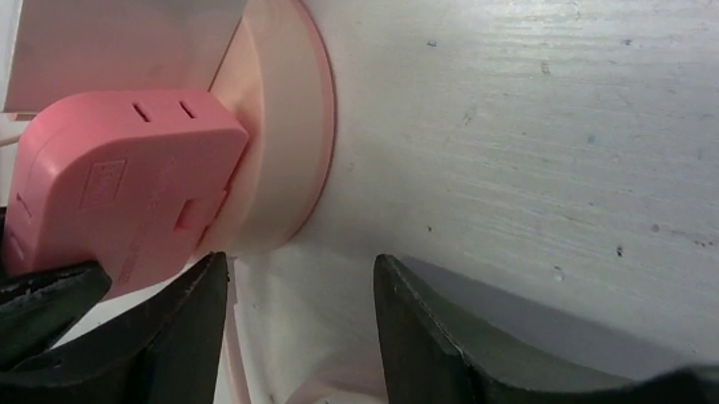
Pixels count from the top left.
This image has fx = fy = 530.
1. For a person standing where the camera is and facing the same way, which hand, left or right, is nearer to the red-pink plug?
left
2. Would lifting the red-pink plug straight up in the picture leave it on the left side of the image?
yes
